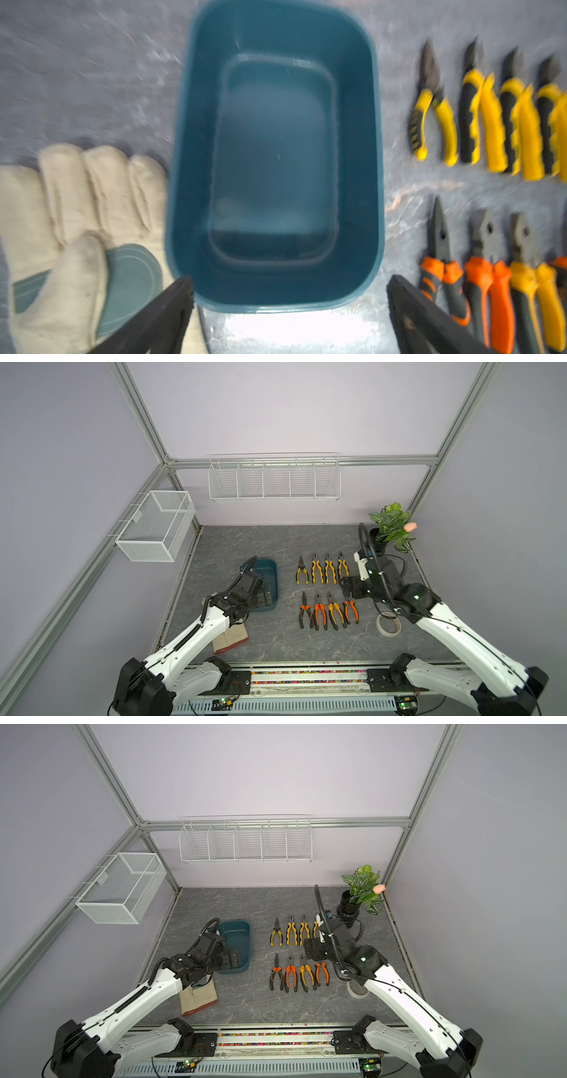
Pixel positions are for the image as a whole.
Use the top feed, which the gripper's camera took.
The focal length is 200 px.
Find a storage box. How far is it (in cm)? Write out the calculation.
Position in the image: (197, 153)
Edges: (173, 156), (382, 156)
Apparent size = 382 - 173 = 209 px
True size: about 16.6 cm
Depth = focal length * true size / apparent size = 200 * 16.6 / 209 = 15.9 cm
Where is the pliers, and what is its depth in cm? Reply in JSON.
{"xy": [491, 123], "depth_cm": 26.2}
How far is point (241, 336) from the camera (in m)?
0.20
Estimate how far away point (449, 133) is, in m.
0.25
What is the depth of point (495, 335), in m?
0.23
